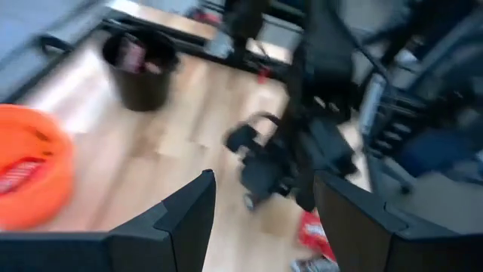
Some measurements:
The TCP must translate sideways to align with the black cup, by 19.6 cm to the left.
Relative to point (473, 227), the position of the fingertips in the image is higher.
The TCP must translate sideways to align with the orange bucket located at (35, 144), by 32.8 cm to the left.
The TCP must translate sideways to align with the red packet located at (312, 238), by 10.7 cm to the right.
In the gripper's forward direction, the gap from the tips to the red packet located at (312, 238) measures 23.5 cm.
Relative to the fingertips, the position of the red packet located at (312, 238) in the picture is lower.
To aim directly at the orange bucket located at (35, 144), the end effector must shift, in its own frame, down.
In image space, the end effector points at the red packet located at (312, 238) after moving down.
